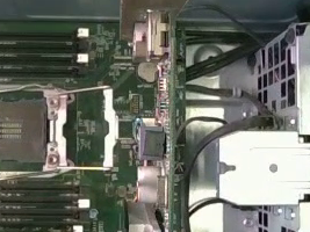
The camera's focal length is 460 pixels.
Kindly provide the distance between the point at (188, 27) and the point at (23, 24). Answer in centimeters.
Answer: Approximately 13.8 centimeters.
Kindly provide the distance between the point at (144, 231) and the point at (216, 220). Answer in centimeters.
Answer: Approximately 26.1 centimeters.
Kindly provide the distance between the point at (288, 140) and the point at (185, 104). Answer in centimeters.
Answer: Approximately 10.6 centimeters.
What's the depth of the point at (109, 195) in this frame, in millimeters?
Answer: 369 millimeters.
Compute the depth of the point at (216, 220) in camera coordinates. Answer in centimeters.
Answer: 38.9 centimeters or so.
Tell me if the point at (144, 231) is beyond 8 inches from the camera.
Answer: no
